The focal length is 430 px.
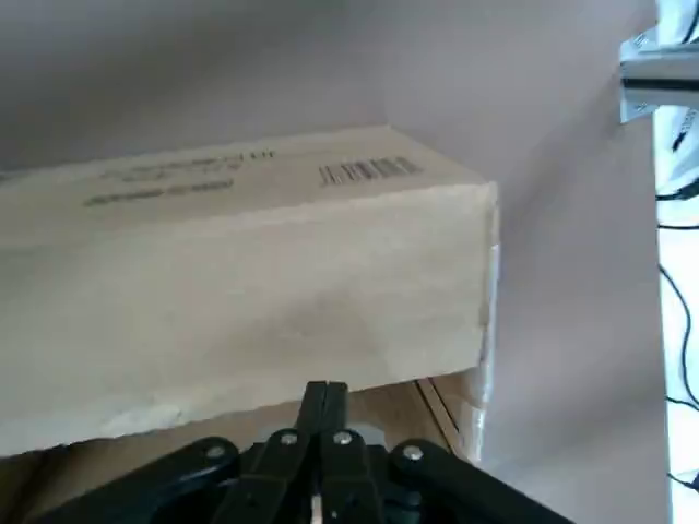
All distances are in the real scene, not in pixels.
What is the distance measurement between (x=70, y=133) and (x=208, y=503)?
0.359 meters

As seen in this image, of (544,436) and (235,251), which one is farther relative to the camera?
(544,436)

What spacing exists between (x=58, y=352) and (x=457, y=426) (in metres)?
0.221

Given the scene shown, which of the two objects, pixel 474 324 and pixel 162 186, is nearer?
pixel 474 324

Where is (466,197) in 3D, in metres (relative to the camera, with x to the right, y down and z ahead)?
(0.050, -0.031, 0.184)

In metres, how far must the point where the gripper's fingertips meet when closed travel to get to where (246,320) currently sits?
0.056

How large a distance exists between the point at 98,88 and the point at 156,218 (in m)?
0.226

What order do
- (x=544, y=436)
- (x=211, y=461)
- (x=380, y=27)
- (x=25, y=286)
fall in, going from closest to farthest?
(x=211, y=461), (x=25, y=286), (x=380, y=27), (x=544, y=436)

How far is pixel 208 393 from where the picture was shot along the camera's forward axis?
7.77 inches

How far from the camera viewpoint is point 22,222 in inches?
7.35

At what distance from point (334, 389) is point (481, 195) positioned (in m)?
0.104

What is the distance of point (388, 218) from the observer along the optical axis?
18.0 cm

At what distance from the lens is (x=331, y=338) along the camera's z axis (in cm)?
19.8

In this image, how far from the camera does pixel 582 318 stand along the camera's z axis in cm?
52.1

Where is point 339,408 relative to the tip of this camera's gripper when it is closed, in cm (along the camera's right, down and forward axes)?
(0.5, -0.8, -2.7)

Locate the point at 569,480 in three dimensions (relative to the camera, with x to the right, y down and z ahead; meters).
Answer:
(0.341, 0.332, 0.655)

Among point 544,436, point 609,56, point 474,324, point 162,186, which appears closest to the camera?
point 474,324

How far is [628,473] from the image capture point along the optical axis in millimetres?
676

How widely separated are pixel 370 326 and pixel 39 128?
31.7 cm

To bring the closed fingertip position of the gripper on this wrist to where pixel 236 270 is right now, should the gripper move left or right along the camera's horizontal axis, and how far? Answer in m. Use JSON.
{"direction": "left", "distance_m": 0.039}

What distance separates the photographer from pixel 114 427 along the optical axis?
0.196 m

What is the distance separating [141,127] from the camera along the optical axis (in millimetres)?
343

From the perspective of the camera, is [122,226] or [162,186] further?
[162,186]

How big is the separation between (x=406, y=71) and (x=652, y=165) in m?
0.294

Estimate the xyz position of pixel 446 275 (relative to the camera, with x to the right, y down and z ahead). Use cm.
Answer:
(4.4, 0.3, 19.6)

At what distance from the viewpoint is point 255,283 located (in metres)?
0.180

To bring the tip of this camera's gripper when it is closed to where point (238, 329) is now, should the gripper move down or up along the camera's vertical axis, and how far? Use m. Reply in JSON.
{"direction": "up", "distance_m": 0.024}
